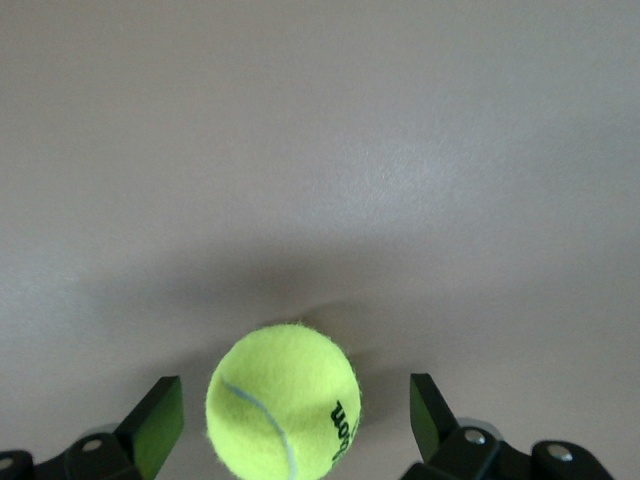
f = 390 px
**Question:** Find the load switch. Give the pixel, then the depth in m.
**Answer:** No load switch in this image.

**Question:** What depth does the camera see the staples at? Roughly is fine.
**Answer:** No staples in this image.

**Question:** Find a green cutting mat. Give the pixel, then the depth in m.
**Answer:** Not in view.

**Question:** Do you see a ball anywhere?
**Answer:** Yes.

